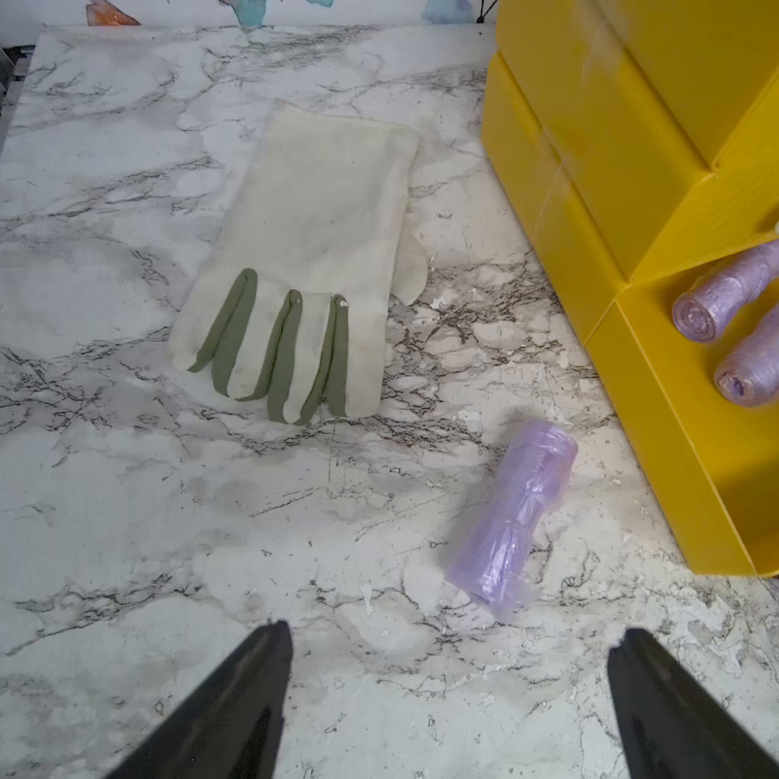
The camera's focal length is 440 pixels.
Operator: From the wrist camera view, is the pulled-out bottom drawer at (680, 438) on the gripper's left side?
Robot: no
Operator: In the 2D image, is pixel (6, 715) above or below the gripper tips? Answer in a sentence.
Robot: In the 2D image, pixel (6, 715) is below the gripper tips.
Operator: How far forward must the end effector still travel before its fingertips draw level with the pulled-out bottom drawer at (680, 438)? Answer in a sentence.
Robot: Moving straight along its axis, the tool tip reaches the level of the pulled-out bottom drawer at (680, 438) after 6 in.
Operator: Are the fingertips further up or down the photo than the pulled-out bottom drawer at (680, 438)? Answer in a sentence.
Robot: The fingertips are further down in the photo.
